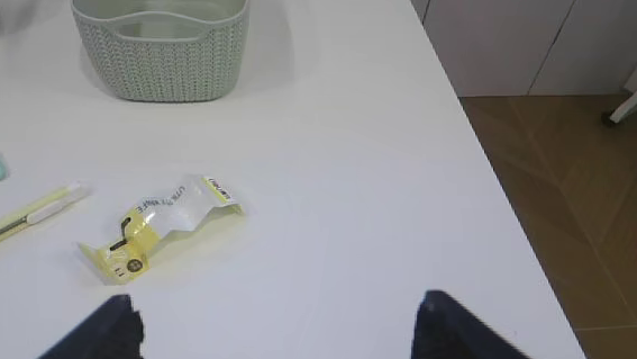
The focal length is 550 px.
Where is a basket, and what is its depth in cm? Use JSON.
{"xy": [151, 45], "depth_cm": 45.8}
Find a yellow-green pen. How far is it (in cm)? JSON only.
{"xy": [38, 211], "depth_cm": 41.6}
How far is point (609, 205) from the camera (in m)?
1.338
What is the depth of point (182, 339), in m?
0.369
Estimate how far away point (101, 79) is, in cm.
50.9
